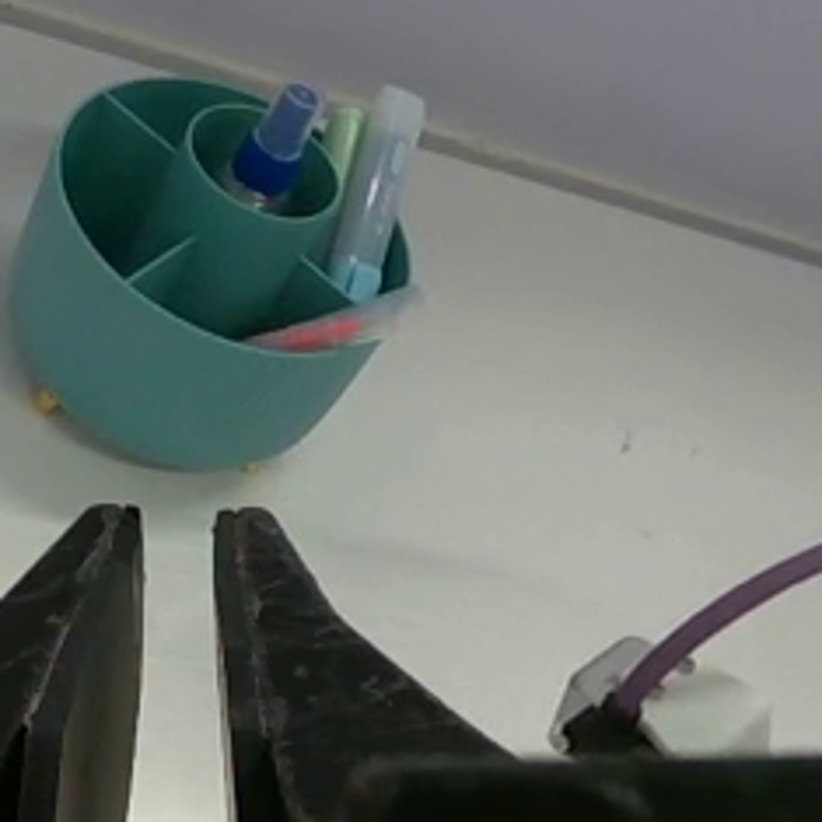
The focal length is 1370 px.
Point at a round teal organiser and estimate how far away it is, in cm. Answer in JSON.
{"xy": [152, 271], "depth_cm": 51.7}
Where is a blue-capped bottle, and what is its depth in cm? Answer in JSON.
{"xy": [267, 166], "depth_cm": 50.7}
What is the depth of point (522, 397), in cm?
67.2
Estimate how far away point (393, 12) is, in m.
0.746
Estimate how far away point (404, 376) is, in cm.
64.9
